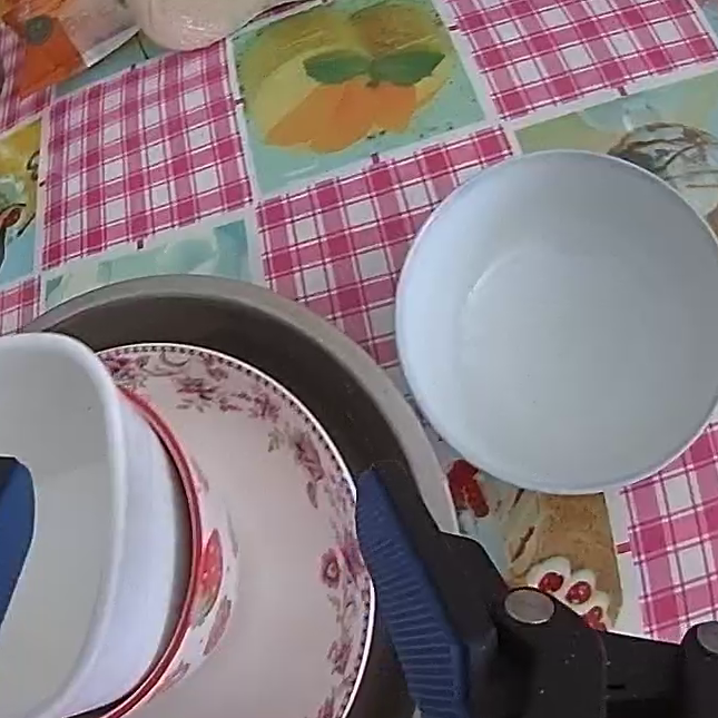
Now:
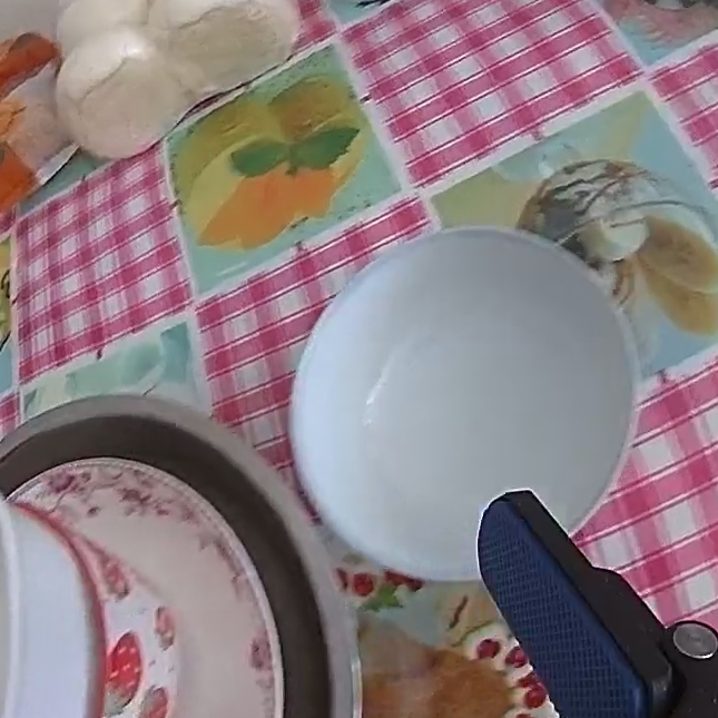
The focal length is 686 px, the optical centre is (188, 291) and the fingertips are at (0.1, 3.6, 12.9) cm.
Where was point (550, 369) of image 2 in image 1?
[644, 302]
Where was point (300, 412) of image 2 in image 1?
[402, 312]
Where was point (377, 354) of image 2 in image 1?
[480, 263]
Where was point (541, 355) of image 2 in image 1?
[637, 288]
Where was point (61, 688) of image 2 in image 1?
[148, 594]
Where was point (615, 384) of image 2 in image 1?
out of view
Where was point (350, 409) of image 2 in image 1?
[450, 314]
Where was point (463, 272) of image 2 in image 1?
[577, 193]
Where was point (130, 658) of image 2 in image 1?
[216, 560]
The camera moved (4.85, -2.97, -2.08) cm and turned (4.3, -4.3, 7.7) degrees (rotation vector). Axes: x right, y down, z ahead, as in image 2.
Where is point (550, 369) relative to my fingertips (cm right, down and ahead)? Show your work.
Match in image 1: (644, 302)
Lens distortion: too large to triangulate
Estimated depth ≈ 20.7 cm
Right of the camera ≈ 12.2 cm
Down from the camera ≈ 2.6 cm
From the fingertips = (right, down, depth) − fingertips = (12.2, 2.6, 20.7) − (0.1, 3.6, 12.9) = (12.1, -1.0, 7.8) cm
Is that point where the fingertips would close? no
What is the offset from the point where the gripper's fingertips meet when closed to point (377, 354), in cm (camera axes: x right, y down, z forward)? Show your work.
Match in image 1: (480, 263)
Lens distortion: too large to triangulate
Estimated depth ≈ 24.0 cm
Right of the camera ≈ 6.8 cm
Down from the camera ≈ 2.3 cm
From the fingertips = (right, down, depth) − fingertips = (6.8, 2.3, 24.0) − (0.1, 3.6, 12.9) = (6.7, -1.3, 11.1) cm
Is that point where the fingertips would close? no
